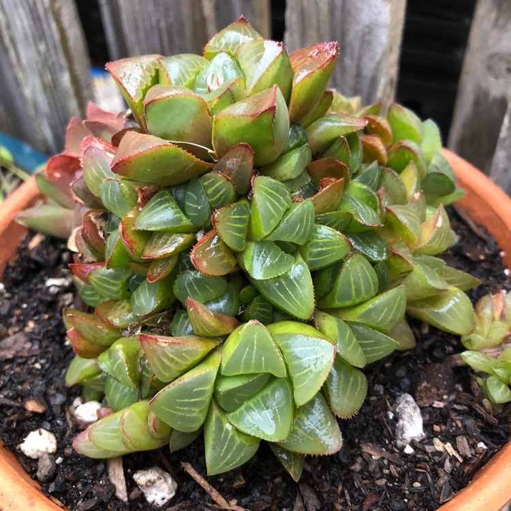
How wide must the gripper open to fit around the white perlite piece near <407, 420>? Approximately 0.008 metres.
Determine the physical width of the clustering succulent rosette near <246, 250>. Approximately 0.133 metres.
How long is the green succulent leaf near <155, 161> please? Approximately 0.027 metres.
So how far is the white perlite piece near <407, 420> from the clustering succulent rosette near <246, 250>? Approximately 0.086 metres.
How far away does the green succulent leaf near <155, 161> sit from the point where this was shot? Approximately 0.233 metres.
